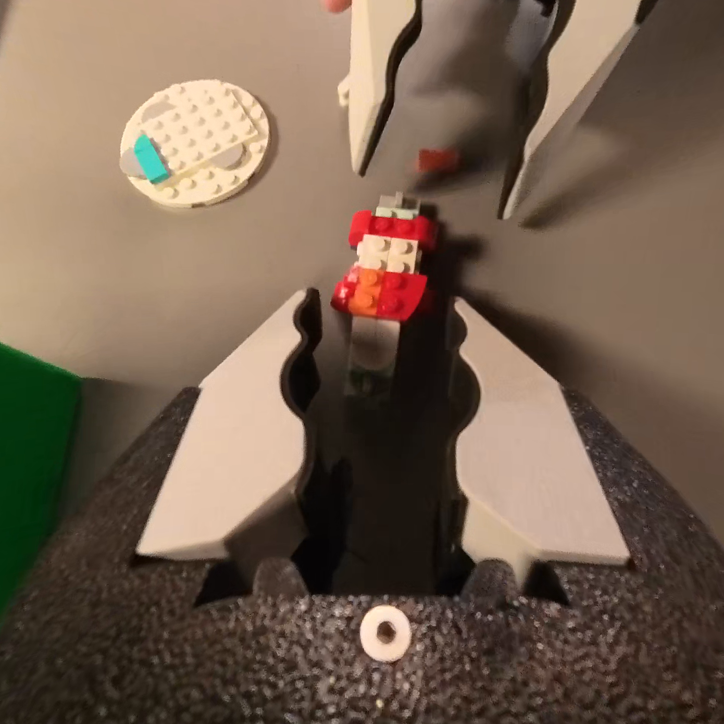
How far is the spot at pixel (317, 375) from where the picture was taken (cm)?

~11.0 cm

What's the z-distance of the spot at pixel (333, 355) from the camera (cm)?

~15.5 cm

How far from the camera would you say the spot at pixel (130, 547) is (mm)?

~65 mm

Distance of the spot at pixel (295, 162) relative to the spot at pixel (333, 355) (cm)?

~8.7 cm

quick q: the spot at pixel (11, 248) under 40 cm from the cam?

Yes

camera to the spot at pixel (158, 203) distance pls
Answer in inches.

~7.0 in

